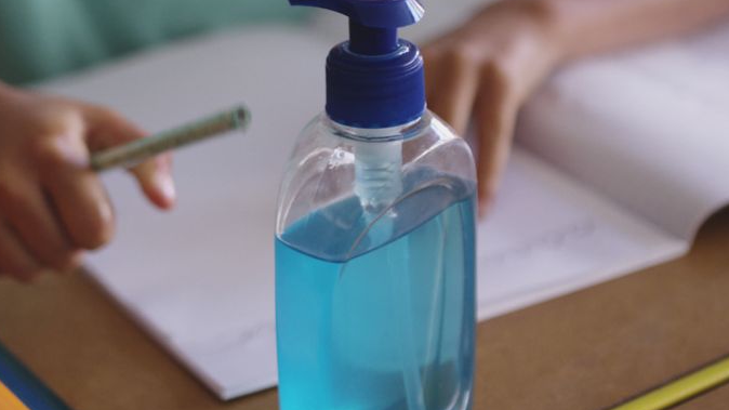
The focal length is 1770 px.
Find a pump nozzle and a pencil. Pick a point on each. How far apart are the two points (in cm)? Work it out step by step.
Pump nozzle: pixel (373, 78), depth ~ 58.7 cm
Pencil: pixel (171, 139), depth ~ 65.7 cm
Gap in the image plane ~ 7.2 cm
Depth gap = 65.7 - 58.7 = 7.0 cm
Distance = sqrt(gap in the image plane**2 + depth gap**2) = sqrt(7.2**2 + 7.0**2) = 10.0 cm
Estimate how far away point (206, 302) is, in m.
0.729
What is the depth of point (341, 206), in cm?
62.2
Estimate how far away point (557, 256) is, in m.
0.749
